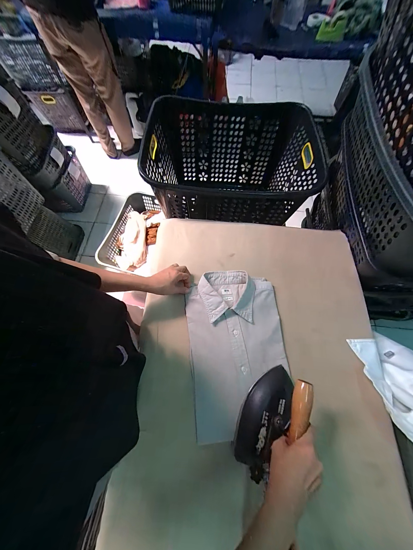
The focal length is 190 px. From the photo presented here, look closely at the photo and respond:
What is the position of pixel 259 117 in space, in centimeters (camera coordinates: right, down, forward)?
(20.5, -61.7, 72.5)

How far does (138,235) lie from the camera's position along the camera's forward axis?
3.942ft

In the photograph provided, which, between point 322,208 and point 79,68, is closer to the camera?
point 322,208

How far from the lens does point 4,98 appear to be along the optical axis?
1009 mm

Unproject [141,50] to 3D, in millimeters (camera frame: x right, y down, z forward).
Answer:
(-542, -1887, 1558)

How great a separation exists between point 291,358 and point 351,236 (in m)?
0.398

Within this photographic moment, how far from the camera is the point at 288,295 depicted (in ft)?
1.679

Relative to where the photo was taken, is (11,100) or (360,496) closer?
(360,496)

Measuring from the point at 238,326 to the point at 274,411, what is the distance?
0.182 meters

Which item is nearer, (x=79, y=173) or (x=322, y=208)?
(x=322, y=208)

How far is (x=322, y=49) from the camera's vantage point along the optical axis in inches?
49.74

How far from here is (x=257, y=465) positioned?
350 millimetres

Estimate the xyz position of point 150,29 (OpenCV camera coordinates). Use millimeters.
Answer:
(-417, -1846, 1394)

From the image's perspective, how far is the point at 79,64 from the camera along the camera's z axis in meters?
1.241

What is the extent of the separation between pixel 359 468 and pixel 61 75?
9.899ft

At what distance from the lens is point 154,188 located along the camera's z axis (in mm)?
545

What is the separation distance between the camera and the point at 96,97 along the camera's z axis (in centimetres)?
146.3

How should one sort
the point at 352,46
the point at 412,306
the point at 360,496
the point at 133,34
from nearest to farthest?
the point at 360,496
the point at 412,306
the point at 352,46
the point at 133,34

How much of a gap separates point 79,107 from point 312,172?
2.336m

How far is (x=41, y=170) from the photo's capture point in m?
1.216

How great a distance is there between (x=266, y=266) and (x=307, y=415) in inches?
13.61

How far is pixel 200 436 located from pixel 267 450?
13.6 centimetres

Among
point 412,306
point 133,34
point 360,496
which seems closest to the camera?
point 360,496
